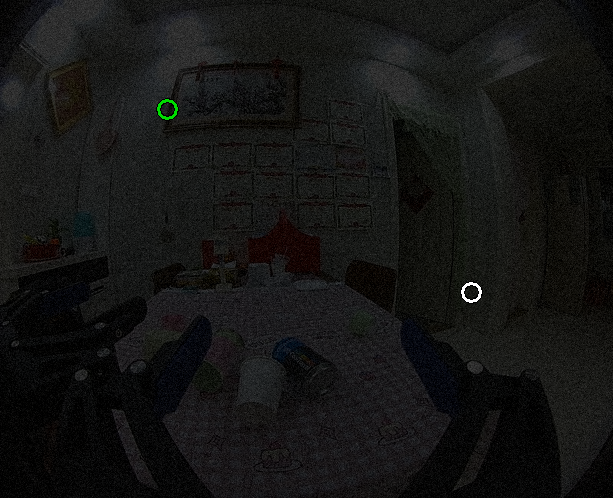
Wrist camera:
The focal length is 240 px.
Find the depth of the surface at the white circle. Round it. 189 centimetres.
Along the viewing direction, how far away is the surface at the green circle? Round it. 127 centimetres.
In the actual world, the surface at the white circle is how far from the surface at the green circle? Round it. 304 centimetres.
